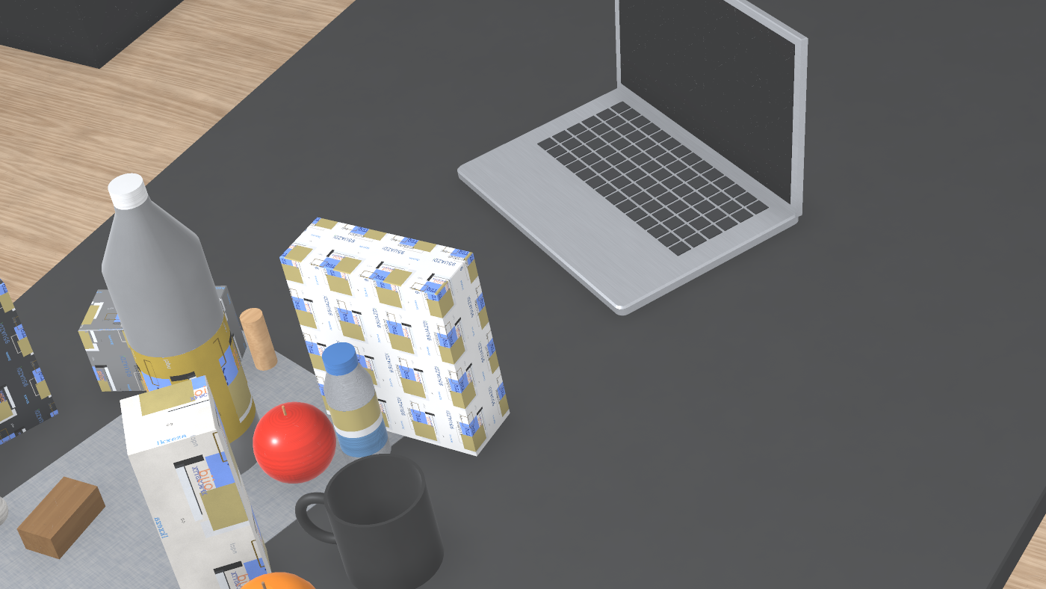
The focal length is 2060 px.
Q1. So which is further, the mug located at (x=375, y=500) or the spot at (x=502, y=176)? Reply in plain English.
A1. Of the pair the mug located at (x=375, y=500) and the spot at (x=502, y=176), the one farther out is the spot at (x=502, y=176).

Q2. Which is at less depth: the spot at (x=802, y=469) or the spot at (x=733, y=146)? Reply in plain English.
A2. Checking the spot at (x=802, y=469) against the spot at (x=733, y=146), the one with less depth is the spot at (x=802, y=469).

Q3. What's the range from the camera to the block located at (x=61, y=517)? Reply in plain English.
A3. The z-distance from the camera to the block located at (x=61, y=517) is 6.1 feet.

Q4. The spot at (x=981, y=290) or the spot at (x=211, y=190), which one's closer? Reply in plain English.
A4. Between the spot at (x=981, y=290) and the spot at (x=211, y=190), the nearer to the camera turns out to be the spot at (x=981, y=290).

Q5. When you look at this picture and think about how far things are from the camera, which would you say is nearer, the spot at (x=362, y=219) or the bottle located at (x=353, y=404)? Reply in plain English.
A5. Of the spot at (x=362, y=219) and the bottle located at (x=353, y=404), the one in front from the camera's view is the bottle located at (x=353, y=404).

